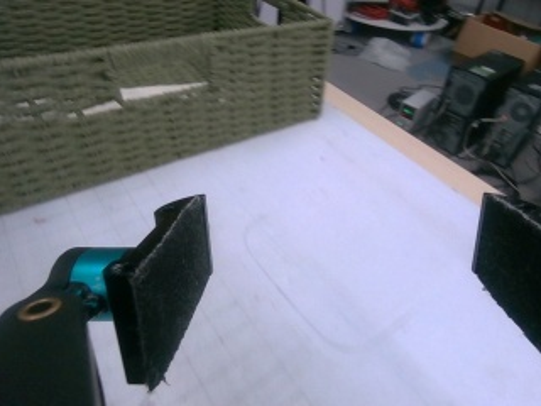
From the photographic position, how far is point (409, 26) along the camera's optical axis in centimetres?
257.4

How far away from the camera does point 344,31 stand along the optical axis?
2697 millimetres

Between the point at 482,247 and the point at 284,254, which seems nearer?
the point at 482,247

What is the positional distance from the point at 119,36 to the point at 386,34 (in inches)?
105.49

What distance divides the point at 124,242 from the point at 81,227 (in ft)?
0.135

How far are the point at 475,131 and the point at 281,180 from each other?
4.873 ft

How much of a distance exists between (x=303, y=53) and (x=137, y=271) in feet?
1.257

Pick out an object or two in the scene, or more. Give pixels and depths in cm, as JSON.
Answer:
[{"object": "basket", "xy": [73, 134], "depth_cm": 32.0}]

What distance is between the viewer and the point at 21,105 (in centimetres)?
28.8

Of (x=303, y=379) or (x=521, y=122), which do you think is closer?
(x=303, y=379)

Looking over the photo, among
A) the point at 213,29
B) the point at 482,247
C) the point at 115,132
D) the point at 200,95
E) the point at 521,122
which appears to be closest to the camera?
the point at 482,247

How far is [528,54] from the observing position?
2011 millimetres

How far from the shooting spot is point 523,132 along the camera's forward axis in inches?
55.87

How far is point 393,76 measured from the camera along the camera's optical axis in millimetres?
2233

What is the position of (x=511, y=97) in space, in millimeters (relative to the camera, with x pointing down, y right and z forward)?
(-430, 978, 1401)

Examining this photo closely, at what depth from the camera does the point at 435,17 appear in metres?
2.729

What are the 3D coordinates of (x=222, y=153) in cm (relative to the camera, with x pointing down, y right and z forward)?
(-5.5, -5.1, 40.9)

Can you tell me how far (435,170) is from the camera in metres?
0.428
